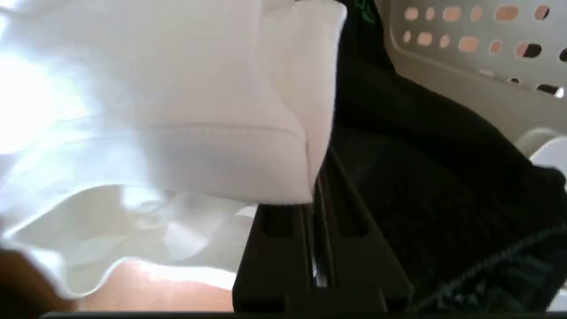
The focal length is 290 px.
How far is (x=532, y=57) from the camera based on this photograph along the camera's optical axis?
290mm

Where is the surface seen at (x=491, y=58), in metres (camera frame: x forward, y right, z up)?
(0.325, 0.237, 0.116)

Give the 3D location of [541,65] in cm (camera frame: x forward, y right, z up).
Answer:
(28.2, 25.6, 9.4)

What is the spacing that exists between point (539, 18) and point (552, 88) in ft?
0.251

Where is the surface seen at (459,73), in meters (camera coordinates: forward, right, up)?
(0.355, 0.220, 0.109)

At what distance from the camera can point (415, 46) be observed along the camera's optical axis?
16.23 inches

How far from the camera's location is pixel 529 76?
11.41 inches

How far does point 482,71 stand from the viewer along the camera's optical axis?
33.2 centimetres

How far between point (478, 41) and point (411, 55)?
0.092m

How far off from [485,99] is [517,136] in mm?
56

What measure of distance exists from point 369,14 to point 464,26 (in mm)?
123

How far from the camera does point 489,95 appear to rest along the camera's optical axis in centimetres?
31.8

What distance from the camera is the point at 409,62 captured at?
0.414 m

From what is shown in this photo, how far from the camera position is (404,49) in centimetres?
42.7

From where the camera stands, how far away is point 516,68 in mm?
301

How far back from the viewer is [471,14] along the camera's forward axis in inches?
13.68
